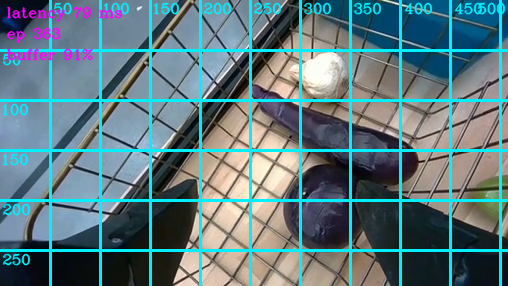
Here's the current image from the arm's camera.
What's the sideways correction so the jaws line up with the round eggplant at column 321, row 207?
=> 3.7 centimetres to the right, roughly.
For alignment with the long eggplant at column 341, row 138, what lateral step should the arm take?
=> 6.0 centimetres to the right, approximately.
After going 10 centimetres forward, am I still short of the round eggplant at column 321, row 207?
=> no
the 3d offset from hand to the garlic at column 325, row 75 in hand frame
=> 5.2 centimetres to the right, 3.5 centimetres up and 14.6 centimetres forward.
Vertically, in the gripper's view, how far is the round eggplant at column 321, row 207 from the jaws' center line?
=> 4.9 centimetres down relative to the gripper axis.
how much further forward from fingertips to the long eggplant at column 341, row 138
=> Close to 10.6 centimetres.
